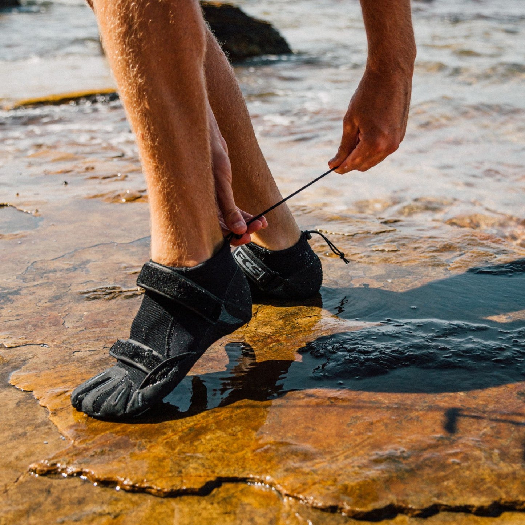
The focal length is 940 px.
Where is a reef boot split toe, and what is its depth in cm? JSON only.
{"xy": [168, 335], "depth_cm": 114.3}
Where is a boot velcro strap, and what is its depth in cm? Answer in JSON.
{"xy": [179, 290], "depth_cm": 112.6}
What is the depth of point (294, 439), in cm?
104.6
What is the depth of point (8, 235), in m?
1.648
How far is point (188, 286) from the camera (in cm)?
112.9
